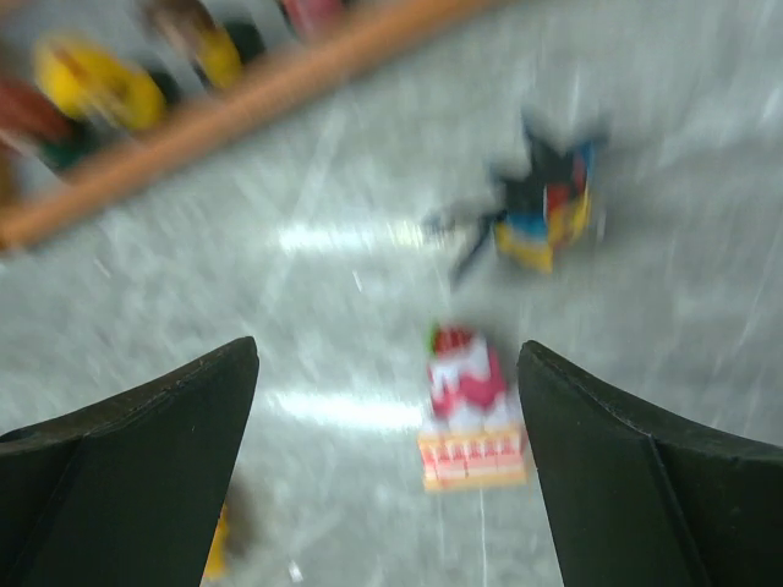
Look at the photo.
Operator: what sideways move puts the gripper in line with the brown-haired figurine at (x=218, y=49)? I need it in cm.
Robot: 9.4 centimeters left
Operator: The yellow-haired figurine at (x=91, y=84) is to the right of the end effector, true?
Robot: nope
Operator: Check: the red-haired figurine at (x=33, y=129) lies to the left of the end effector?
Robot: yep
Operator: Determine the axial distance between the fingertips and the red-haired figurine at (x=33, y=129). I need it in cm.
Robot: 17.1 centimeters
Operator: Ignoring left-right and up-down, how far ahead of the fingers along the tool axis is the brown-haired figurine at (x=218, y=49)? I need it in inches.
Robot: 7.1 inches
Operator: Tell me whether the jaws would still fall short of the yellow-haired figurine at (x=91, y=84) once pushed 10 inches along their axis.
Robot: nope
